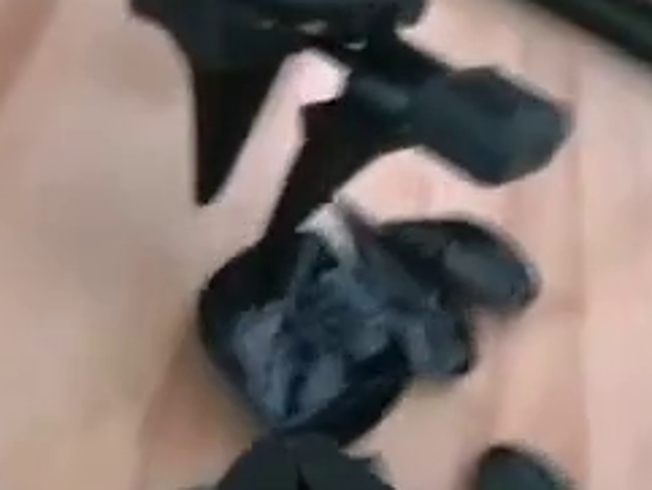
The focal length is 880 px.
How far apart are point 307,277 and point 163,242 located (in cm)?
6.3

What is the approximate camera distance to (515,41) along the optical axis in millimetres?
607

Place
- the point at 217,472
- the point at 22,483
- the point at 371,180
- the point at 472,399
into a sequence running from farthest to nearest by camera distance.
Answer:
1. the point at 371,180
2. the point at 472,399
3. the point at 217,472
4. the point at 22,483

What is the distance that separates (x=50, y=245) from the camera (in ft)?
1.113

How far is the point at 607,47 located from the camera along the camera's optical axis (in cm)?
65.9

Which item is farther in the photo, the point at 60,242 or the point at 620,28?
the point at 620,28

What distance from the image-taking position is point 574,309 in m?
0.457

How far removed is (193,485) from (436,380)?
12.7cm

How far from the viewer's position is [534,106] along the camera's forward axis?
276mm

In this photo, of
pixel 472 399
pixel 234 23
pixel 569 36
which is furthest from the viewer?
pixel 569 36

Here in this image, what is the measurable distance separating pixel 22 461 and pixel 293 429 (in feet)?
0.314

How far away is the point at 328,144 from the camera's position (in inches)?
11.86

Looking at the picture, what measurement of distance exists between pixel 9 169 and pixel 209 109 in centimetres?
9.0

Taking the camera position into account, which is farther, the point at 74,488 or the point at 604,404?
the point at 604,404

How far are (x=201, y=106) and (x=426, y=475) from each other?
169 mm

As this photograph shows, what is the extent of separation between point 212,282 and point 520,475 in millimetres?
148

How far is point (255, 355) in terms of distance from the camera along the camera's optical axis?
323 mm

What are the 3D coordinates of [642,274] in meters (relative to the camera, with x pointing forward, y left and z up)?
(0.502, -0.170, -0.018)

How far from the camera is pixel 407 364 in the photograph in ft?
1.140

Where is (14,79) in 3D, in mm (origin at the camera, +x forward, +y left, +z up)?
(387, 140, 74)

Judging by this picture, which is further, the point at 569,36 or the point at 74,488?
the point at 569,36

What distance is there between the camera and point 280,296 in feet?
1.131

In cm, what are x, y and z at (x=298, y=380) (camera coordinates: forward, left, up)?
(32.5, 1.1, -5.1)
